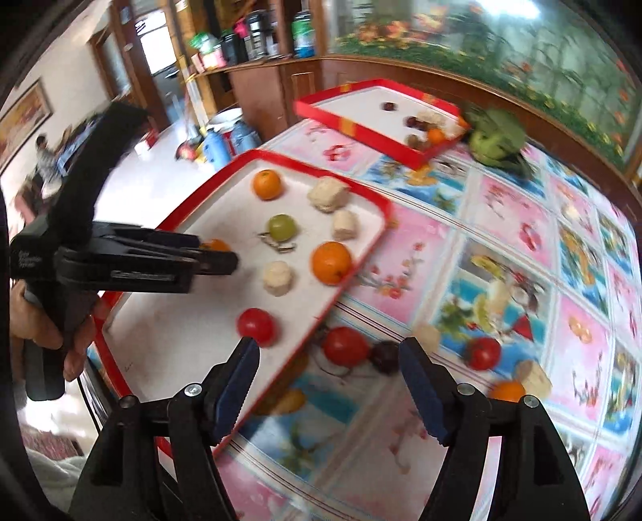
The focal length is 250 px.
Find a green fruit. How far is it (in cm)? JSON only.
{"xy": [281, 227], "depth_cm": 22.4}
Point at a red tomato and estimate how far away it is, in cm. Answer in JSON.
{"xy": [346, 348], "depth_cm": 16.5}
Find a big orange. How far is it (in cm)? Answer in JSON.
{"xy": [509, 391], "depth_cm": 13.4}
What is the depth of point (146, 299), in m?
0.213
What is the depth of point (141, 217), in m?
1.476
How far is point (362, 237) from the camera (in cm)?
24.1
